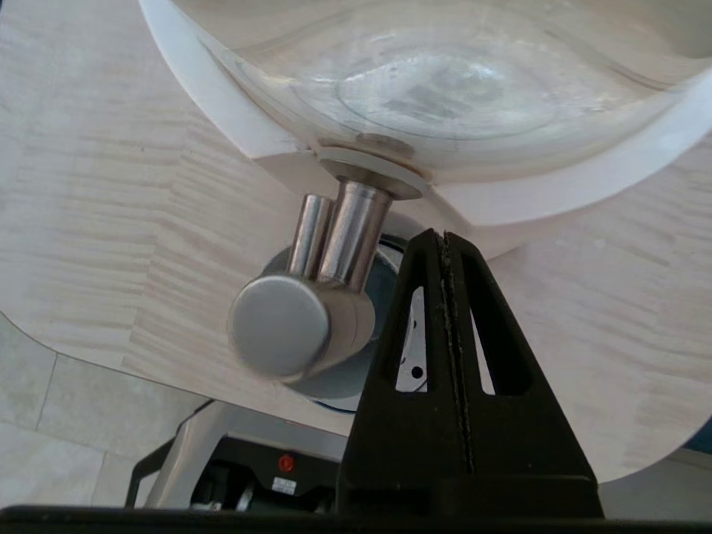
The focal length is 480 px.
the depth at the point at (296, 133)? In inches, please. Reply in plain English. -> It's 5.4 in away.
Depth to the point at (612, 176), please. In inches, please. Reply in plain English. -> That's 5.2 in.
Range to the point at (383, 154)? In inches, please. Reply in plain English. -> Roughly 4.9 in from the viewpoint.
